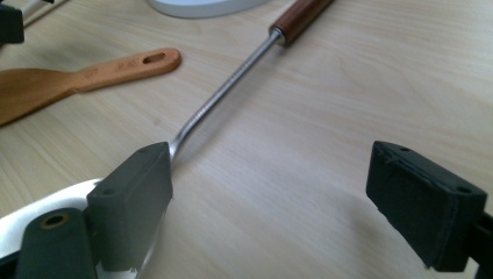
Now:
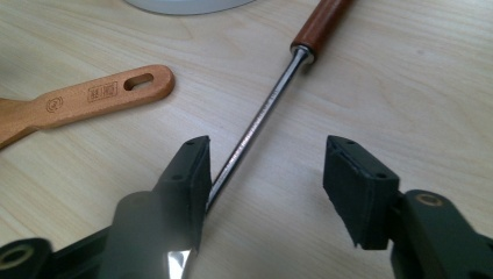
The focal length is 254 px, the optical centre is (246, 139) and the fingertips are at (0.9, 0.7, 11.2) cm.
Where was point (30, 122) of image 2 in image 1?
[72, 85]
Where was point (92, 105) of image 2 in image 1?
[117, 73]
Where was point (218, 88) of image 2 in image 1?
[213, 65]
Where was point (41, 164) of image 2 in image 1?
[72, 116]
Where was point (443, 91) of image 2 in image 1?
[393, 66]
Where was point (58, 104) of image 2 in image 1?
[94, 72]
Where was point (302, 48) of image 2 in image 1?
[276, 29]
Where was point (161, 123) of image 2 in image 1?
[166, 89]
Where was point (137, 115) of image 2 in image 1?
[149, 83]
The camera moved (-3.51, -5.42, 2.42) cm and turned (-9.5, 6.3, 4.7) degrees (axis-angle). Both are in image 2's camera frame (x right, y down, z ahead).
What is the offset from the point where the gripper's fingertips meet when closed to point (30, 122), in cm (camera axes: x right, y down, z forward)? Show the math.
Match in image 1: (72, 85)
Lens distortion: small
Without the rotation = (72, 85) rotated by (9.5, -6.3, -4.7) degrees = (11, 50)
Shift in y = 50 - 122 = -72 px
Pixels from centre = 50 - 139 = -89 px
Depth = (focal length * move down - pixels from centre * move ahead) / shift = (254 * (-5.42) - (-89) * 2.42) / (-72) = (-1376.68 - (-215.38)) / (-72) = -1161.3 / (-72) = 16.1 cm
Right of the camera = (x - centre x) * depth / focal length = (30 - 246) * 16.1 / 254 = -13.7 cm
Down from the camera = (y - centre y) * depth / focal length = (122 - 139) * 16.1 / 254 = -1.1 cm
Offset = (right, down, depth) - fingertips = (-13.7, -1.1, 16.1) - (0.9, 0.7, 11.2) = (-14.6, -1.8, 4.9) cm
Is that point where the fingertips would close? no
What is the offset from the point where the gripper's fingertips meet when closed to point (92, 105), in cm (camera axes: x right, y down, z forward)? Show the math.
Match in image 1: (117, 73)
Lens distortion: small
Without the rotation = (117, 73) rotated by (9.5, -6.3, -4.7) degrees = (63, 33)
Shift in y = 33 - 105 = -72 px
Pixels from centre = 33 - 139 = -106 px
Depth = (focal length * move down - pixels from centre * move ahead) / shift = (254 * (-5.42) - (-106) * 2.42) / (-72) = (-1376.68 - (-256.52)) / (-72) = -1120.16 / (-72) = 15.6 cm
Right of the camera = (x - centre x) * depth / focal length = (92 - 246) * 15.6 / 254 = -9.5 cm
Down from the camera = (y - centre y) * depth / focal length = (105 - 139) * 15.6 / 254 = -2.1 cm
Offset = (right, down, depth) - fingertips = (-9.5, -2.1, 15.6) - (0.9, 0.7, 11.2) = (-10.4, -2.8, 4.4) cm
Is that point where the fingertips would close? no
